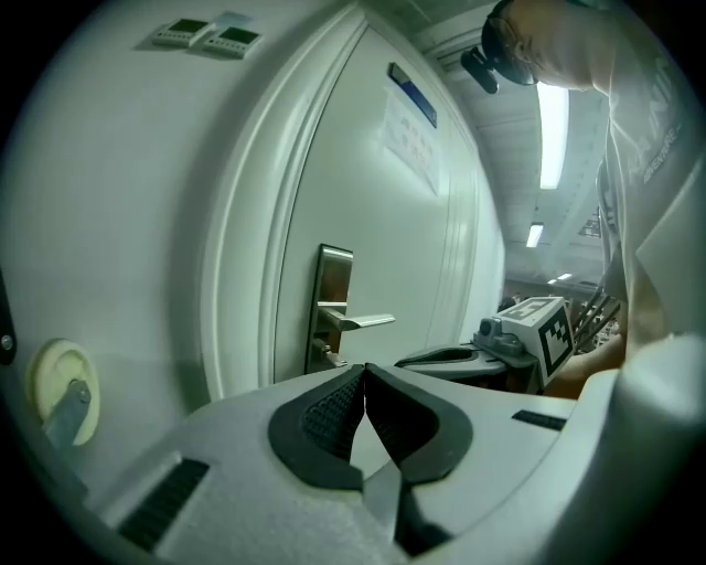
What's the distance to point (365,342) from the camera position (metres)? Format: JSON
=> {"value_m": 0.392}
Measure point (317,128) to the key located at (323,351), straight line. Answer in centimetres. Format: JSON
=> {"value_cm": 41.7}
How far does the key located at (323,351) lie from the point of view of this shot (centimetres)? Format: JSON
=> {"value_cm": 30.3}
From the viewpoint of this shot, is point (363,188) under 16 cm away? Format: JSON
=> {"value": false}
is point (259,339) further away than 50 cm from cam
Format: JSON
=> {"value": false}
